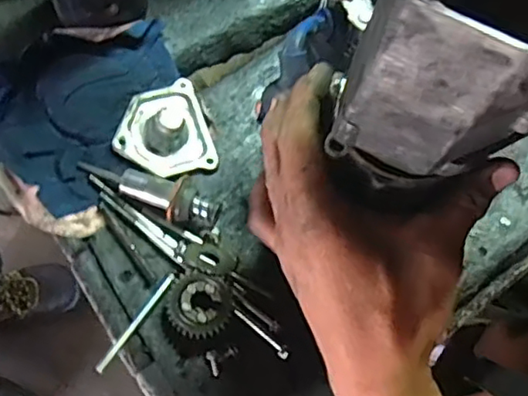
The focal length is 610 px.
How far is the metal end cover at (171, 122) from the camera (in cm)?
49.0
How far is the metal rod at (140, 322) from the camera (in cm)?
42.3
